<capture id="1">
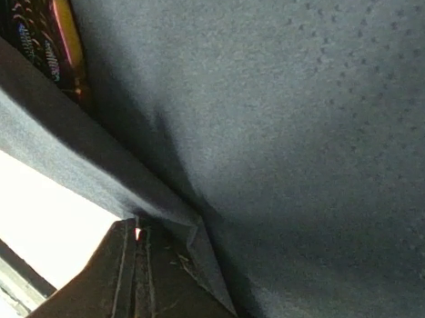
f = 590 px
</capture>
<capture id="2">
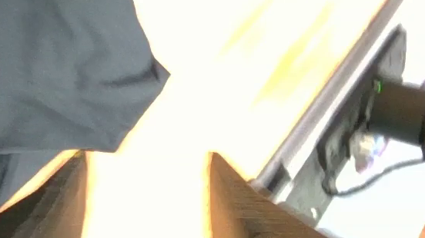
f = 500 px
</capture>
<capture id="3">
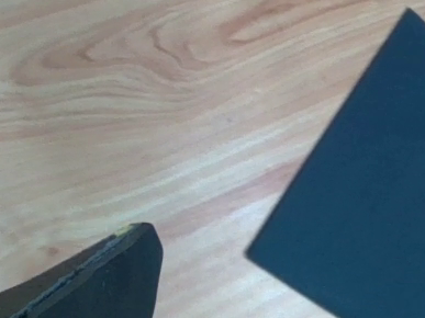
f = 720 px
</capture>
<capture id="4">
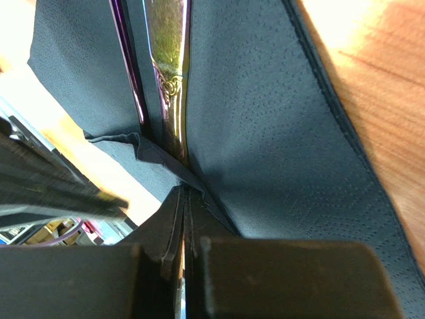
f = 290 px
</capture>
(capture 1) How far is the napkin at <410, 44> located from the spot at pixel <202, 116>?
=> Somewhere around 0.04 metres.
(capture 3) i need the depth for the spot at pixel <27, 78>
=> 0.41 metres or so.
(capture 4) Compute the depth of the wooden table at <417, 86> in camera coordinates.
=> The camera is 0.06 metres from the wooden table at <417, 86>.
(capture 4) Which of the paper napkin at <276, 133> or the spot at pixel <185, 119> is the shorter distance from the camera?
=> That's the paper napkin at <276, 133>.
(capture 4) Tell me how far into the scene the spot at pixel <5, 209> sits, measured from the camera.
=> Around 0.10 metres.
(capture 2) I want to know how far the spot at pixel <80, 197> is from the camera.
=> About 0.12 metres from the camera.
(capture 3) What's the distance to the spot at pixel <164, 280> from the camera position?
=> It's 0.43 metres away.
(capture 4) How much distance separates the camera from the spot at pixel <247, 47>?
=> 0.07 metres.
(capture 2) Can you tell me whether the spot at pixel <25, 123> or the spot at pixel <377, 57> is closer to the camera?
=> The spot at pixel <25, 123> is nearer.
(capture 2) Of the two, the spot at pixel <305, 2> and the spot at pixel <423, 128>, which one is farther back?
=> The spot at pixel <423, 128> is more distant.
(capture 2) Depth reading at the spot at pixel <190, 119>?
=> Roughly 0.31 metres from the viewpoint.
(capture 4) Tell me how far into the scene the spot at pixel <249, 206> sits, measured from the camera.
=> The spot at pixel <249, 206> sits about 0.12 metres away.
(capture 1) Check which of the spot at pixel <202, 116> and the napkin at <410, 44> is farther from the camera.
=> The spot at pixel <202, 116> is the more distant one.
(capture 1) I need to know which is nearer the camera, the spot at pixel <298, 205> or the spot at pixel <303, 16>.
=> the spot at pixel <303, 16>
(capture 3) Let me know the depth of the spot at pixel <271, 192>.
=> The spot at pixel <271, 192> sits about 0.45 metres away.
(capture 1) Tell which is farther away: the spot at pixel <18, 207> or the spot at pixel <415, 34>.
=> The spot at pixel <18, 207>, by depth.
